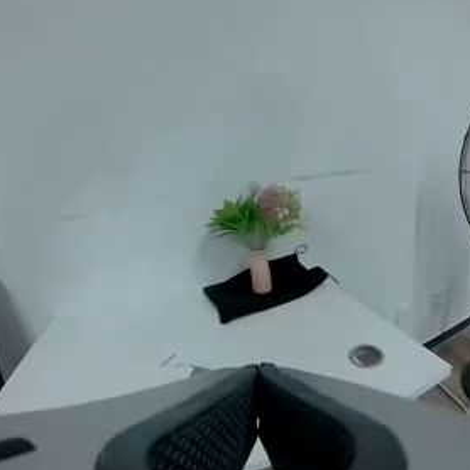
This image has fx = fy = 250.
the plant near [261, 215] major axis length - 23.1 centimetres.
depth of the black cloth near [232, 296] - 70.1 centimetres.
the plant near [261, 215] z distance from camera - 66.8 centimetres.
direct distance the black cloth near [232, 296]–the plant near [261, 215] - 24.0 centimetres.
the plant near [261, 215] width across - 13.9 centimetres.
